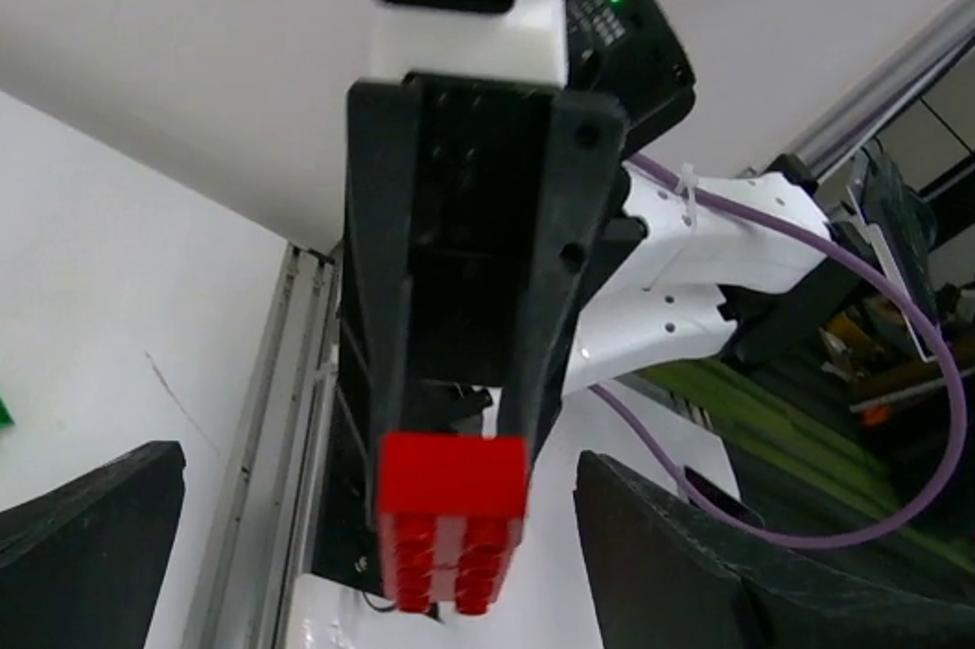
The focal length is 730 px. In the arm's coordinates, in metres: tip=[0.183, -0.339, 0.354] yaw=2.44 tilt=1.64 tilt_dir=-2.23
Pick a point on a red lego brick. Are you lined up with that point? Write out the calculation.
Red lego brick: at (450, 522)
Going straight down, the gripper lands: below the picture
Error right in the picture: about 0.020 m
Error up in the picture: about -0.005 m (measured parallel to the ground, though from here the point appears above the landing spot)
Picture right, in the arm's axes = (cos(yaw), sin(yaw)) = (cos(2.44), sin(2.44)) = (-0.764, 0.645)
Picture up, in the arm's axes = (-sin(yaw), cos(yaw)) = (-0.645, -0.764)
Move = error right * picture right + error up * picture up = 0.020 * (-0.764, 0.645) + (-0.005) * (-0.645, -0.764) = (-0.012, 0.017) m
Goal = tip + move = (0.183, -0.339) + (-0.012, 0.017) = (0.171, -0.322) m
Distance to move = sqrt((-0.012)^2 + 0.017^2) = 0.021 m
Lined up (within 0.02 m)? 0.021 >= 0.02, so no
